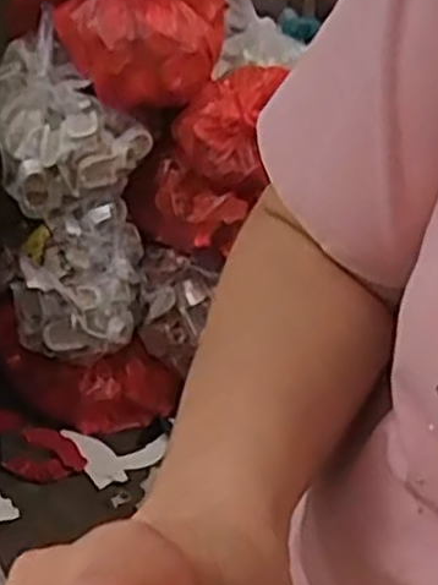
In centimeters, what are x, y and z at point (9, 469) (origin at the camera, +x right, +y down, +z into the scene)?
(-29.7, 24.8, 116.8)

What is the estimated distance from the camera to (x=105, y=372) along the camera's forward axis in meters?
1.24

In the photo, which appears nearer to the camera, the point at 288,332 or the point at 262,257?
the point at 288,332

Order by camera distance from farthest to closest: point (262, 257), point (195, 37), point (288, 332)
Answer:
1. point (195, 37)
2. point (262, 257)
3. point (288, 332)

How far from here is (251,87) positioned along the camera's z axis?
1.20 meters

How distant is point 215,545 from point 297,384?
10.8cm

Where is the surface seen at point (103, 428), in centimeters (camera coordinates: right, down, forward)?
(-17.2, 20.3, 125.0)

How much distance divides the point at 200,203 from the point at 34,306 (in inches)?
10.32

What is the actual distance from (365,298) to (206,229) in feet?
2.81

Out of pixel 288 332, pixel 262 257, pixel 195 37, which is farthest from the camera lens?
pixel 195 37

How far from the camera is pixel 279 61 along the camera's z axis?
4.254 feet

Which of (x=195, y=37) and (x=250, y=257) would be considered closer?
(x=250, y=257)

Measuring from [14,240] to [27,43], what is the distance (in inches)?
10.59

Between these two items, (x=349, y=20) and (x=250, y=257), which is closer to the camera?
(x=349, y=20)

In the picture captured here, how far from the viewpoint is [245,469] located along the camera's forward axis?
0.26 m

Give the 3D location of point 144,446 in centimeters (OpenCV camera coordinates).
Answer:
(-11.0, 22.8, 124.7)

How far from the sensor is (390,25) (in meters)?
0.30

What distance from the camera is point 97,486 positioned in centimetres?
118.0

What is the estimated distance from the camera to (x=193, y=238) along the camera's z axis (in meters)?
1.20

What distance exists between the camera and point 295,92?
35.9cm

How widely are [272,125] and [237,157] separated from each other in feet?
2.61

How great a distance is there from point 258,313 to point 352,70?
0.299ft

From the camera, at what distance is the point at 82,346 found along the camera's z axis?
119.2 cm
